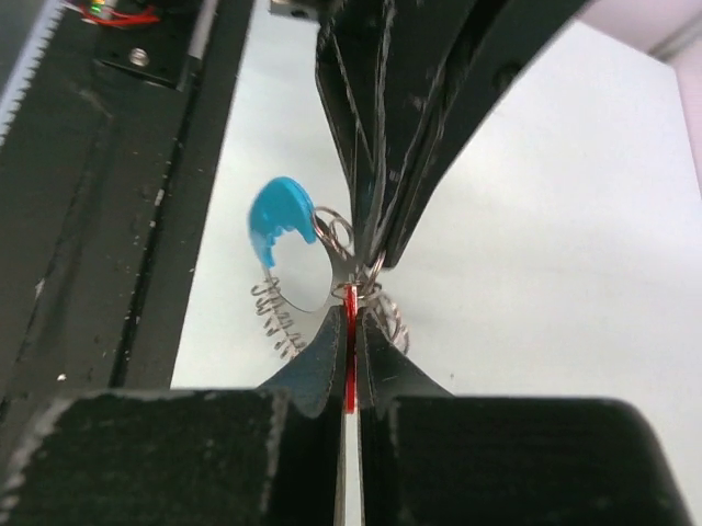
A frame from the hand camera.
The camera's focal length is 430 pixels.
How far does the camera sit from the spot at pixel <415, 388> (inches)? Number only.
3.1

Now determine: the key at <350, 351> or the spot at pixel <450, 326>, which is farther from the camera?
spot at pixel <450, 326>

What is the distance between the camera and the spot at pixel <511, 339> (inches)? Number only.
17.9

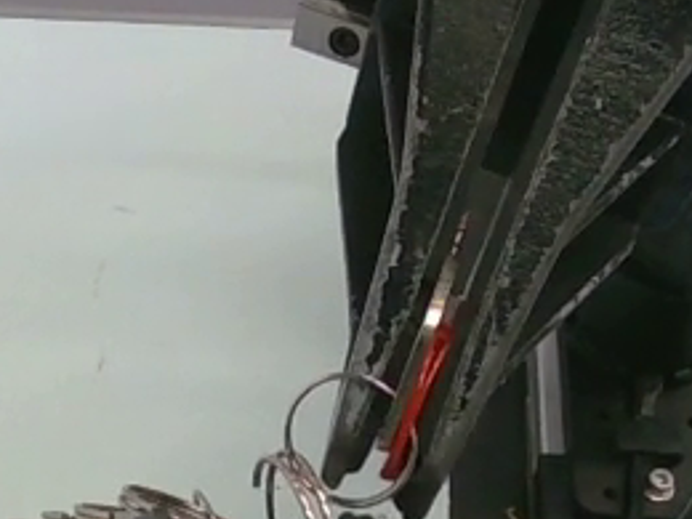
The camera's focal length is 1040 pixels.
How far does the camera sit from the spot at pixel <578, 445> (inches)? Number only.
18.0

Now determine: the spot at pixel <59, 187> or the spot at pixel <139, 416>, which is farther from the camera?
spot at pixel <59, 187>

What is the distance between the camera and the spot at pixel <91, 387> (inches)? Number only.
18.7

